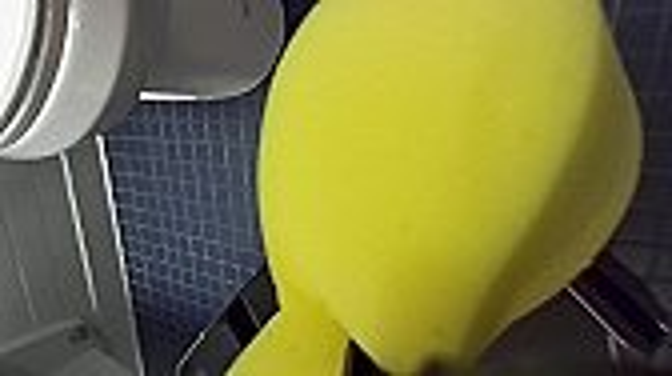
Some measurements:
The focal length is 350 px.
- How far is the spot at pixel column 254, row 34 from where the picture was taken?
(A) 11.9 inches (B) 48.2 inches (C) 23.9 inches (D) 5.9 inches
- C
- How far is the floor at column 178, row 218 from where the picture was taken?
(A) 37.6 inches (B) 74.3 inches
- A
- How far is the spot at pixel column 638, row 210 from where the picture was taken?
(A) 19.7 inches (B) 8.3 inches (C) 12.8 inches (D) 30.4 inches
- A
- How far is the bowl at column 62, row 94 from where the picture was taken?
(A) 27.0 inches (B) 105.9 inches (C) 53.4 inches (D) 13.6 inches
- D
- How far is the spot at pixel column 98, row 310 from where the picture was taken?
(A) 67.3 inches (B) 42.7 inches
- B
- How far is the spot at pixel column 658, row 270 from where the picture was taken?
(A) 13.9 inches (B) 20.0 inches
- B
